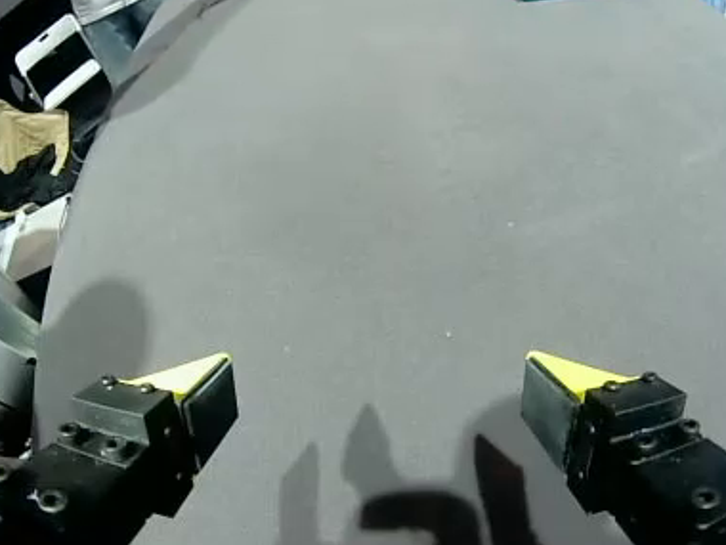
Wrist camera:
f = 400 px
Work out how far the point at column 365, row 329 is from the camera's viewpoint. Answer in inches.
9.6 in or so.
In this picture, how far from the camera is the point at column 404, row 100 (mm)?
Roughly 346 mm from the viewpoint.
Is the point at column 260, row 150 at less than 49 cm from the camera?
Yes.
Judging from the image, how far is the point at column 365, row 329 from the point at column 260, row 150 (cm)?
Roughly 20.3 cm in a straight line.
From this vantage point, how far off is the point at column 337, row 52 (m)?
0.416 m.
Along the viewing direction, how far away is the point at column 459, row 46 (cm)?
37.8 cm from the camera.
